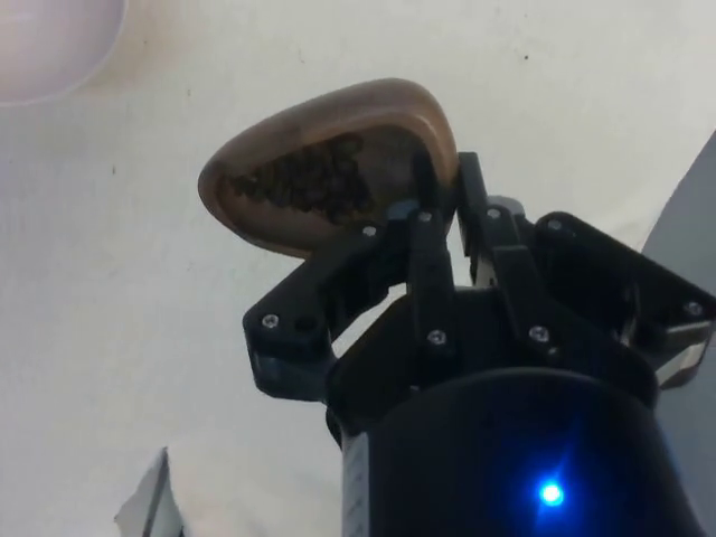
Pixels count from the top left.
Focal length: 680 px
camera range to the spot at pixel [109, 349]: 54 centimetres
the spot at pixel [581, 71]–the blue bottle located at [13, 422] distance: no blue bottle in this image
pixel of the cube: no cube in this image
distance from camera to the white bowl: 35 centimetres
